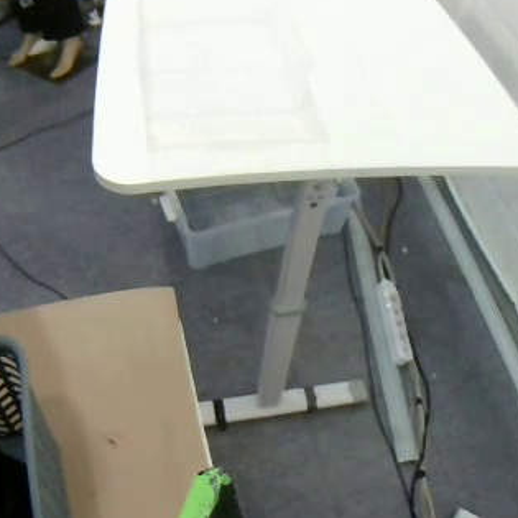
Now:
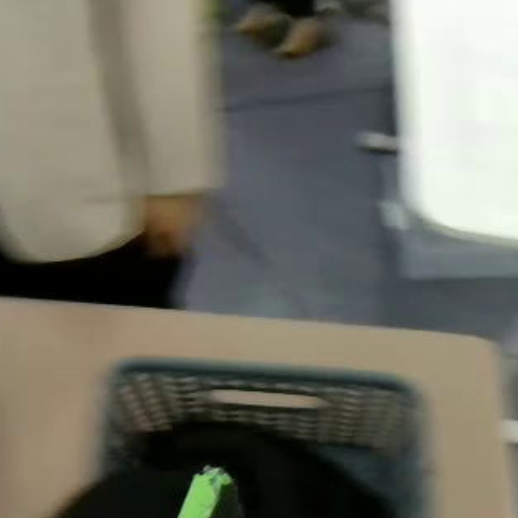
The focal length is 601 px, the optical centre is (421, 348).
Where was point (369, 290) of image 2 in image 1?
hidden
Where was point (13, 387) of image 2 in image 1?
out of view
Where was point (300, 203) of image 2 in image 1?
[73, 221]
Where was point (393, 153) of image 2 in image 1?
hidden
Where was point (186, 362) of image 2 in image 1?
out of view
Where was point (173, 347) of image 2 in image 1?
out of view
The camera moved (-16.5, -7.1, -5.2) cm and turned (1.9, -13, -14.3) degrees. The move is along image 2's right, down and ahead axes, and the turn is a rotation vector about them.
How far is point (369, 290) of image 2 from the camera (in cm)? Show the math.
In image 1: hidden, so can't triangulate
Estimated depth ≈ 169.4 cm
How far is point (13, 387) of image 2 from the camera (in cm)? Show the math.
In image 1: out of view, so can't triangulate
Estimated depth ≈ 46.1 cm
